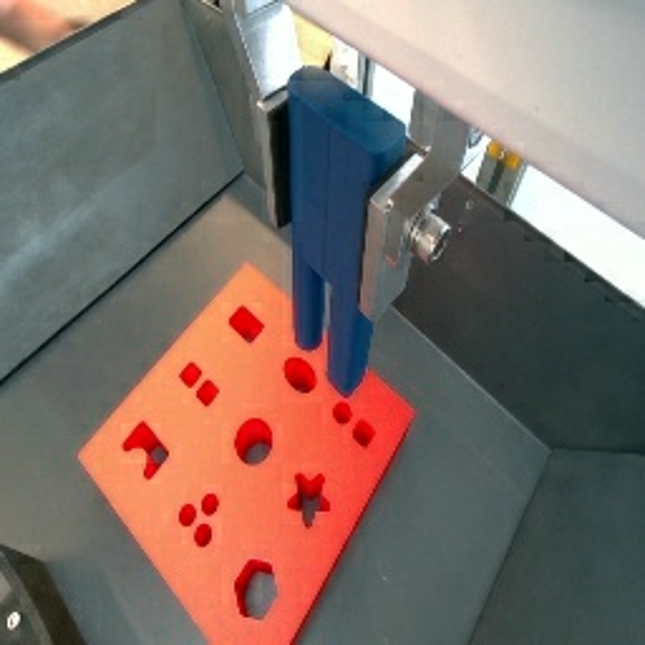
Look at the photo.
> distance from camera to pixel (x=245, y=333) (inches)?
Roughly 17.7 in from the viewpoint.
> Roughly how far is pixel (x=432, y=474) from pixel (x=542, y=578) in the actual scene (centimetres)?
That's roughly 11.5 cm.
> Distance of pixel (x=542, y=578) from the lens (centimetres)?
Looks like 34.4 cm.
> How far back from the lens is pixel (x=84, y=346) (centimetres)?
I'd estimate 46.9 cm.
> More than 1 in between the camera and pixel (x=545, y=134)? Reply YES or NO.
YES
